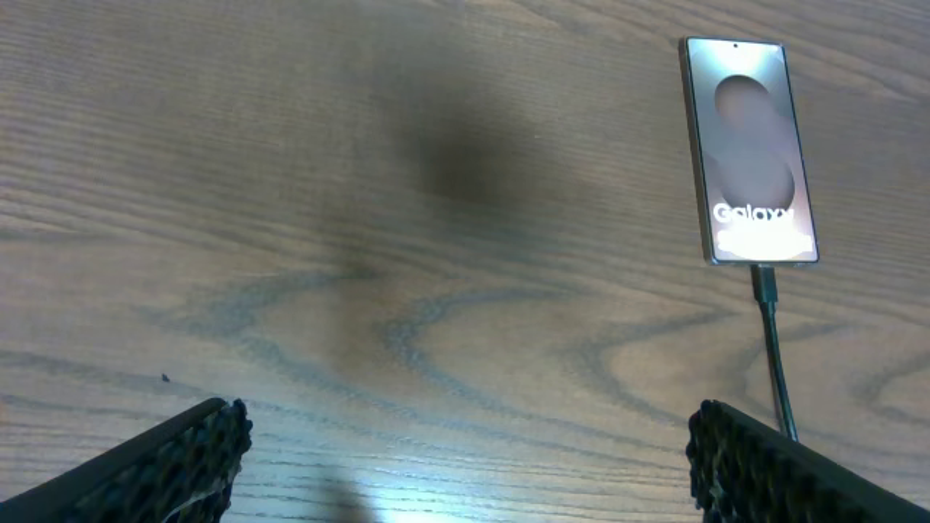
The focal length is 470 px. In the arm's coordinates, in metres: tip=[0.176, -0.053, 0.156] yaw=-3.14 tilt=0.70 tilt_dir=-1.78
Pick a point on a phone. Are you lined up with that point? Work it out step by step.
Phone: pixel (750, 179)
Spot straight below the gripper: (412, 392)
Offset right in the image ≈ 0.215 m
Offset up in the image ≈ 0.136 m
Image right, in the arm's axes = (cos(yaw), sin(yaw)) = (cos(-3.14), sin(-3.14)) = (-1.000, -0.002)
Image up, in the arm's axes = (-sin(yaw), cos(yaw)) = (0.002, -1.000)
Move = offset right × image right + offset up × image up = 0.215 × (-1.000, -0.002) + 0.136 × (0.002, -1.000) = (-0.215, -0.136) m
Goal = tip + move = (0.176, -0.053) + (-0.215, -0.136) = (-0.039, -0.189) m
Distance to move = √((-0.215)² + (-0.136)²) = 0.254 m
Lined up (within 0.02 m)? 0.254 ≥ 0.02, so no
